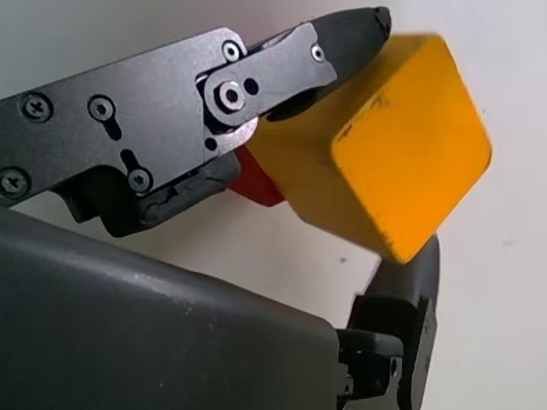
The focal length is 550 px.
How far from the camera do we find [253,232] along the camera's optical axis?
0.25m

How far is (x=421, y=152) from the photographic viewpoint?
0.464 ft

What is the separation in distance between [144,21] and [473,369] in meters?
0.29

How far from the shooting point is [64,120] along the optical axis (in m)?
0.08

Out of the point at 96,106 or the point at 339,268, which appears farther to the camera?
the point at 339,268

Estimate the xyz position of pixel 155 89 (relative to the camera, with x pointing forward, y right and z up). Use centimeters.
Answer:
(8.7, -1.9, 1.9)

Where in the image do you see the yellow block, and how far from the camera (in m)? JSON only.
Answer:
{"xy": [379, 148], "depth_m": 0.134}

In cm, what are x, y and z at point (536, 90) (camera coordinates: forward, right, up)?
(32.6, 16.2, 7.1)

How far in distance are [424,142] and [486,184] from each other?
20.1 cm

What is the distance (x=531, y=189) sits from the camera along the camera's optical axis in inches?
13.53

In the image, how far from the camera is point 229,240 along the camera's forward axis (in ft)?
0.80

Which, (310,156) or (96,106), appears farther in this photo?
(310,156)

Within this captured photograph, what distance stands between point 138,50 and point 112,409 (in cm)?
16.7

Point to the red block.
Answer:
(253,178)

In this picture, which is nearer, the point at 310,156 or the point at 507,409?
the point at 310,156

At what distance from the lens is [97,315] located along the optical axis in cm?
6.1

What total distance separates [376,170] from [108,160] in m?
0.07

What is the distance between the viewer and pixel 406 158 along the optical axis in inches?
5.48

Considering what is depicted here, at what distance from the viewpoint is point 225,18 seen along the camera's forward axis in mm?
219
